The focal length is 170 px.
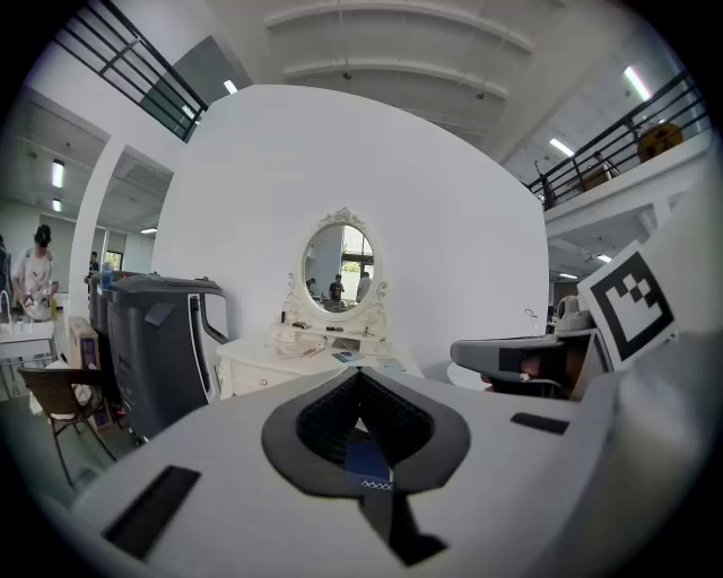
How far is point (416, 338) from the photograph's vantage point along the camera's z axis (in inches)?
40.00

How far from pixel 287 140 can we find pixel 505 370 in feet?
5.82

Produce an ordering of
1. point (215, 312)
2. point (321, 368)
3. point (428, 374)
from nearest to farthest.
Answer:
point (321, 368) < point (215, 312) < point (428, 374)

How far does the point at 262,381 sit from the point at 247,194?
1.30 meters

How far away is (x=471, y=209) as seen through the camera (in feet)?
3.39

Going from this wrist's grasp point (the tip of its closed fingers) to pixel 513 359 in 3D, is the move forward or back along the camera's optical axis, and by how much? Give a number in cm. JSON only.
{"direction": "back", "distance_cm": 2.6}

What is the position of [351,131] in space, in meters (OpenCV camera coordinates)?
(-0.067, -1.234, 1.073)

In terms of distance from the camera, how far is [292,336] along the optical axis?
0.92 m

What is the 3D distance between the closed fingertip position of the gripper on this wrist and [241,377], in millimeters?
851

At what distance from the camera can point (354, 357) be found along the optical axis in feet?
2.71

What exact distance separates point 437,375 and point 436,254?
31.50 inches

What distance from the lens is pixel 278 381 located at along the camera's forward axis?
63.8cm

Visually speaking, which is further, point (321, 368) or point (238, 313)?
point (238, 313)

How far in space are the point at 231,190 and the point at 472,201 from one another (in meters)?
1.90

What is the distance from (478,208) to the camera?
103.3cm

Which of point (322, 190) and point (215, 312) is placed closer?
point (215, 312)

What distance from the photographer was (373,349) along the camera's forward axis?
89.2 centimetres

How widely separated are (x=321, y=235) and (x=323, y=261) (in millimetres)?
174

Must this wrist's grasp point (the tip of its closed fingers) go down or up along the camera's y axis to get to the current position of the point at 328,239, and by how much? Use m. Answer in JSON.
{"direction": "up", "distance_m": 0.358}

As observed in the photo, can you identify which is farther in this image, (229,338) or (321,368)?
(229,338)

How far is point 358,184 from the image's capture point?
105.0 centimetres

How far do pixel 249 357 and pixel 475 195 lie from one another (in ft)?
5.63

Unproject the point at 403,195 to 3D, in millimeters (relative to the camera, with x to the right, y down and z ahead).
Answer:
(290, -608, 1041)

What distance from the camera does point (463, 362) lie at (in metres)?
0.12

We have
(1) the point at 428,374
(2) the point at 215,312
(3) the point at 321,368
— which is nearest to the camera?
(3) the point at 321,368

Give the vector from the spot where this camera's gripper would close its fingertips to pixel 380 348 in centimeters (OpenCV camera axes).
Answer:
(9.9, 28.0, 77.7)

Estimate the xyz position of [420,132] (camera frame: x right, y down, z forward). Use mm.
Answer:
(492, -1258, 1061)
